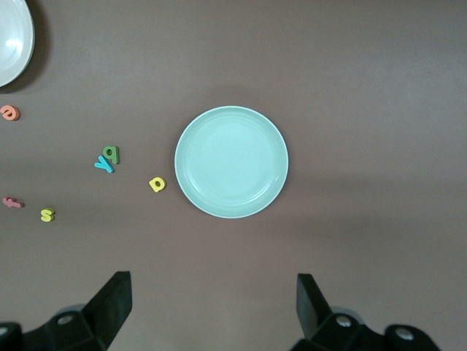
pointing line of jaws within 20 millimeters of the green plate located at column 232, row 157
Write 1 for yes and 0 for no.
0
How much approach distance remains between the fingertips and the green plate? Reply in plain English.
356 millimeters.
